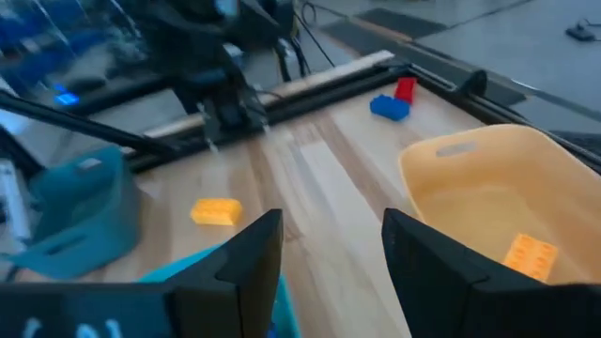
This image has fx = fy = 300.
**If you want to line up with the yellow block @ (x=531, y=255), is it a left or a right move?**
Right for the yellow block @ (x=531, y=255).

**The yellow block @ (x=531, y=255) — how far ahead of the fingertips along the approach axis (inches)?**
Around 4.9 inches forward.

